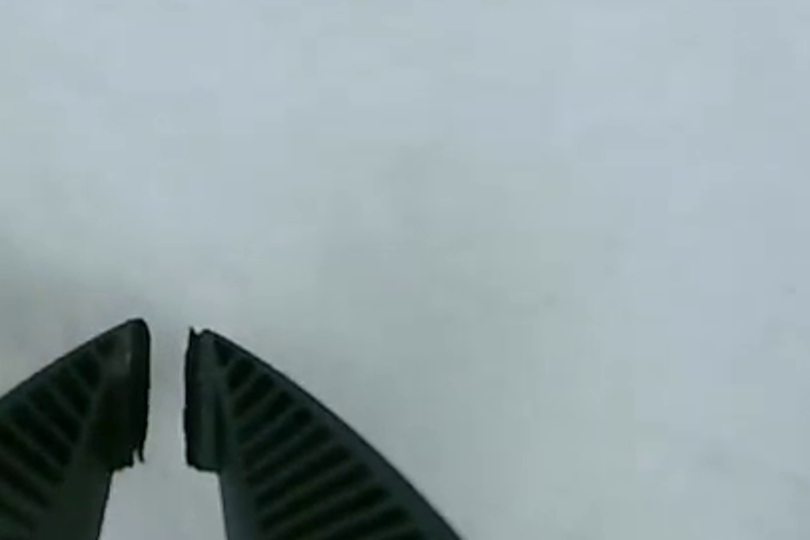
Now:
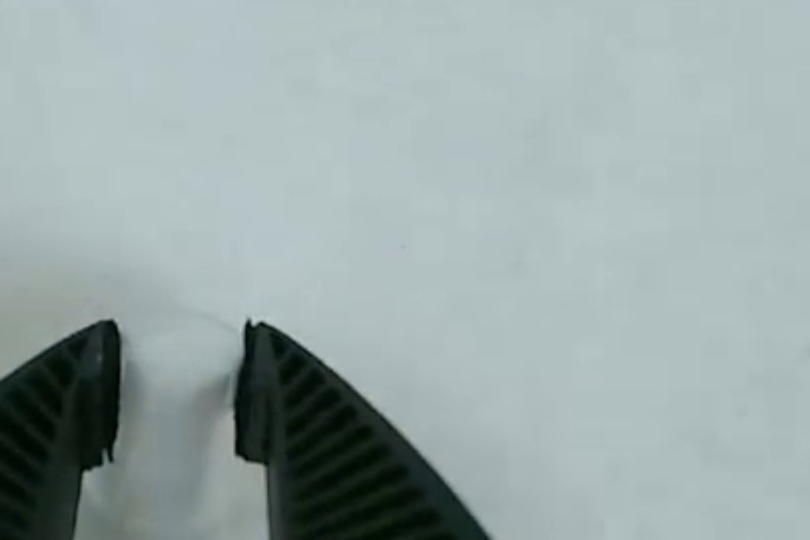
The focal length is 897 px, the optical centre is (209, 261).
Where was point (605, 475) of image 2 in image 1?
[82, 32]
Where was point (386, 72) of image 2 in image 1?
out of view
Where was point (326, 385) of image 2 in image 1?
on the gripper
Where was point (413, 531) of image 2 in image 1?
on the gripper
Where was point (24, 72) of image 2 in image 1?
out of view
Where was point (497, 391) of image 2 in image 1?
out of view
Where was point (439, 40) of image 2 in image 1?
out of view
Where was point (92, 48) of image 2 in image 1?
out of view
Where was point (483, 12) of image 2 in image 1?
out of view
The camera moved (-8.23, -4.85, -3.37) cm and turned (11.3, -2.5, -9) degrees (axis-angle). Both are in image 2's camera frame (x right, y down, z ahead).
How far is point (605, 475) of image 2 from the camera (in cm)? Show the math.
Match in image 1: (82, 32)
Lens distortion: small
With the camera's turn undone = (82, 32) rotated by (-11.3, 2.5, 9) degrees = (147, 200)
Shift in x = 147 − 605 = -458 px
Pixels from centre = 147 − 209 = -62 px
Depth = (focal length × move right − pixels from centre × move ahead) / shift = (897 × (-8.23) − (-62) × (-3.37)) / (-458) = (-7382.31 − 208.94) / (-458) = -7591.25 / (-458) = 16.6 cm
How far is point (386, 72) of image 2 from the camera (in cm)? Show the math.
Match in image 1: out of view, so can't triangulate
Estimated depth ≈ 15.0 cm
